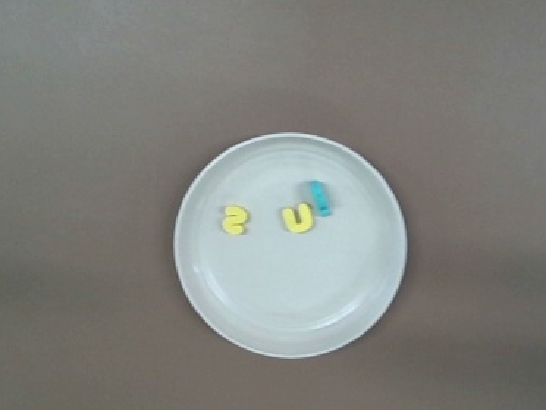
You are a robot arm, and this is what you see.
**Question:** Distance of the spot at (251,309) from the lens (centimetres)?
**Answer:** About 51.7 cm.

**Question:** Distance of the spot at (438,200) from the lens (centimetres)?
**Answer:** About 49.2 cm.

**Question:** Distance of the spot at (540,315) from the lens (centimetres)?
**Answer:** About 49.7 cm.

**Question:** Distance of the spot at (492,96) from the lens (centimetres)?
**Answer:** About 47.5 cm.

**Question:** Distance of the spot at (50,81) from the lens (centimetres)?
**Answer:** About 50.9 cm.

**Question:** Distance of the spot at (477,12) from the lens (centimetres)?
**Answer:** About 46.7 cm.

